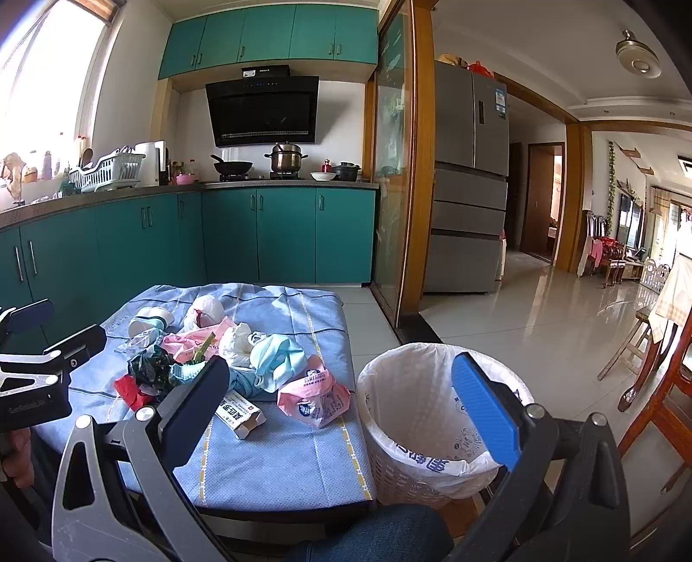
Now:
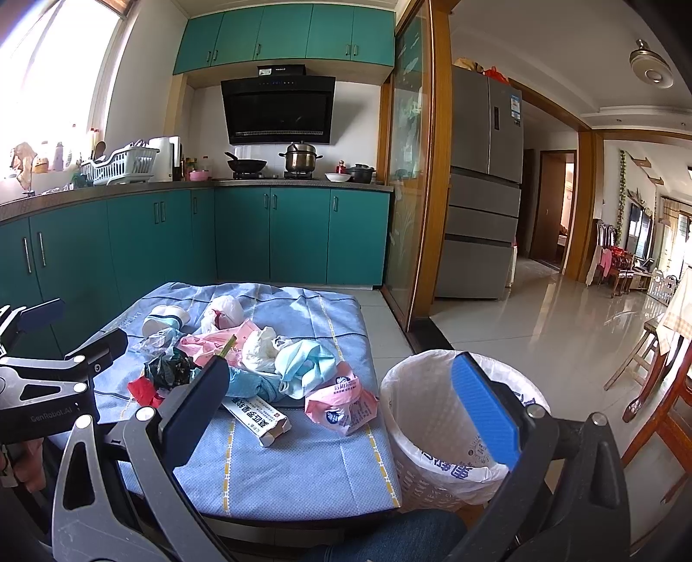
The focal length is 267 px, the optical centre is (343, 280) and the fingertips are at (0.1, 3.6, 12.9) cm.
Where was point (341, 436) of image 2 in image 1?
[314, 429]
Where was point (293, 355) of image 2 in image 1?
[264, 349]
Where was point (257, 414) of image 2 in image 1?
[232, 407]
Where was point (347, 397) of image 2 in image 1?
[317, 389]
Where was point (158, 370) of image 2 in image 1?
[139, 366]
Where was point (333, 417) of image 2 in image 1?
[305, 409]
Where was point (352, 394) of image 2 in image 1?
[322, 387]
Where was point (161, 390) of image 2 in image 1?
[143, 386]
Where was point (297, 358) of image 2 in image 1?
[269, 352]
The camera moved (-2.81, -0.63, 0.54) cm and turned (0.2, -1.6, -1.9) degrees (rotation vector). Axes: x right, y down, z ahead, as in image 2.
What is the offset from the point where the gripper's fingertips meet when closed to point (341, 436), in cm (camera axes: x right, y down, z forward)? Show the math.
In image 1: (314, 429)
Lens distortion: too large to triangulate
Depth ≈ 26.2 cm
Right of the camera ≈ -0.1 cm
Down from the camera ≈ 17.5 cm
Offset = (right, down, depth) - fingertips = (-0.1, 17.5, 26.2) - (0.1, 3.6, 12.9) = (-0.2, 13.9, 13.3) cm
Would the fingertips close on that exact spot? no
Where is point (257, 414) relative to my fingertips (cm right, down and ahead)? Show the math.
In image 1: (232, 407)
Lens distortion: too large to triangulate
Depth ≈ 25.3 cm
Right of the camera ≈ -9.4 cm
Down from the camera ≈ 14.6 cm
Offset = (right, down, depth) - fingertips = (-9.4, 14.6, 25.3) - (0.1, 3.6, 12.9) = (-9.5, 11.0, 12.4) cm
Would the fingertips close on that exact spot? no
